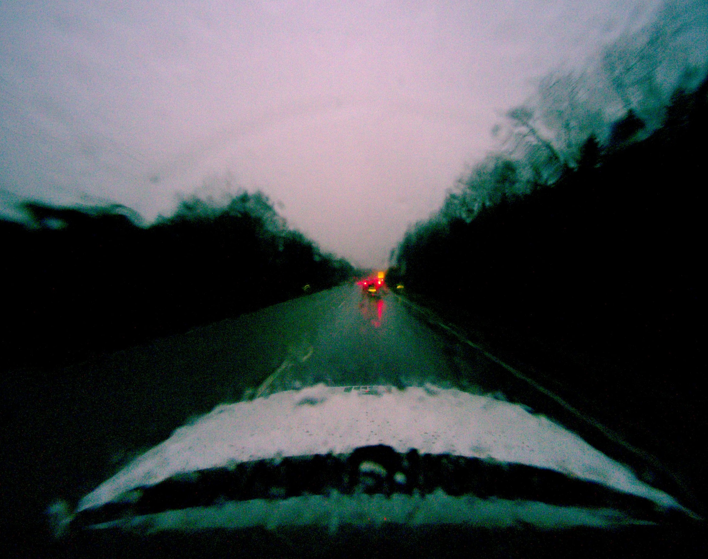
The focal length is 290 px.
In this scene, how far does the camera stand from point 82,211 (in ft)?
47.6

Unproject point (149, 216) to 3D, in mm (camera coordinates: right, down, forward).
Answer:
(-12302, -3766, 18028)

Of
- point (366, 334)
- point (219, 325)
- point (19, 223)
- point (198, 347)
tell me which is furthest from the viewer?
point (19, 223)

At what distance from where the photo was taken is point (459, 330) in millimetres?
8207

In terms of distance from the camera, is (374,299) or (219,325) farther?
(374,299)

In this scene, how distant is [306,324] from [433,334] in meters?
4.20

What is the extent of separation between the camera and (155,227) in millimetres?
16827

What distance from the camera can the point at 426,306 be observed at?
14.9 meters

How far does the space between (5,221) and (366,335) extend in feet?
44.4

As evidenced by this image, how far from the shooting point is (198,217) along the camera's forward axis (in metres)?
20.2

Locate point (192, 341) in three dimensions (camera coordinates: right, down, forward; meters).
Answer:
(-3.97, 1.52, 7.40)

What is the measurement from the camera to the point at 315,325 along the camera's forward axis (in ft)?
31.2

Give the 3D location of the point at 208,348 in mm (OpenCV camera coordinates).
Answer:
(-3234, 1523, 6679)

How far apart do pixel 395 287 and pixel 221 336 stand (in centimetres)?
2234

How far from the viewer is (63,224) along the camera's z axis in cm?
1204

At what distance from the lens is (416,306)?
48.6ft

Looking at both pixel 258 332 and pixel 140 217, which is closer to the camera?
pixel 258 332

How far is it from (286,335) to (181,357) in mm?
2453

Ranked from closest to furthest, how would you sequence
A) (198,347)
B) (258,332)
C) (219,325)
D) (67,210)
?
(198,347)
(258,332)
(219,325)
(67,210)

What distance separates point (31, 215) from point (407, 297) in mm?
19949

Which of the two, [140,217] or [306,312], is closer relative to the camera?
[306,312]

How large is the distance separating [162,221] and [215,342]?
46.6 feet

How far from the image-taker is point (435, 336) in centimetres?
734
